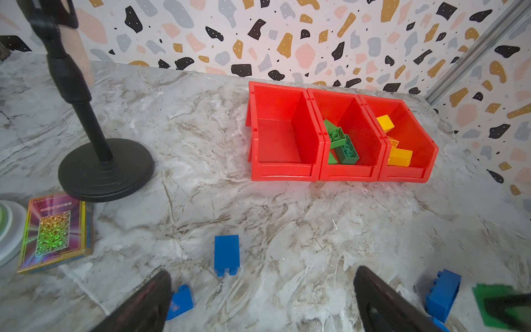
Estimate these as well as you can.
Trading the positions of the blue square lego @ column 225, row 243 and the blue brick @ column 443, row 292, which of them, the blue square lego @ column 225, row 243 or the blue brick @ column 443, row 292, moves to the left?
the blue brick
If a vertical line is drawn on the image halfway between the blue square lego @ column 225, row 243 and the blue brick @ column 443, row 292, is the blue square lego @ column 225, row 243 to its left or right?
left
